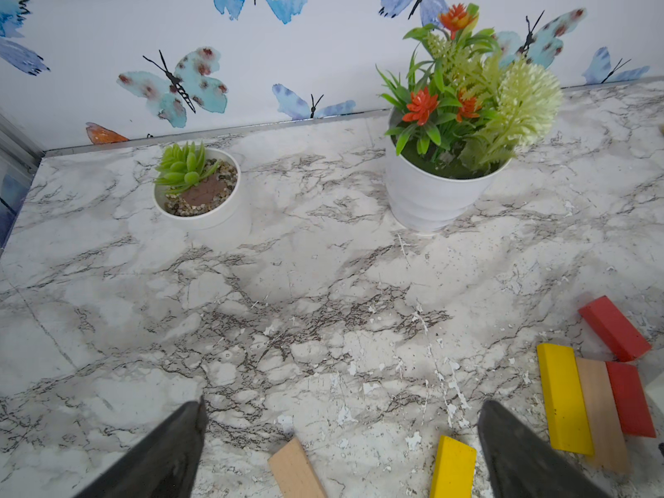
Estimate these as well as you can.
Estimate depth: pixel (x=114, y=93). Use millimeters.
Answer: 421 mm
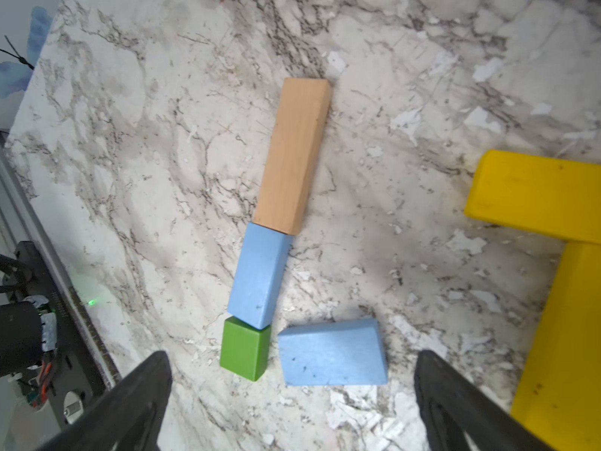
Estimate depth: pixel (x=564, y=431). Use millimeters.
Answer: 113 mm
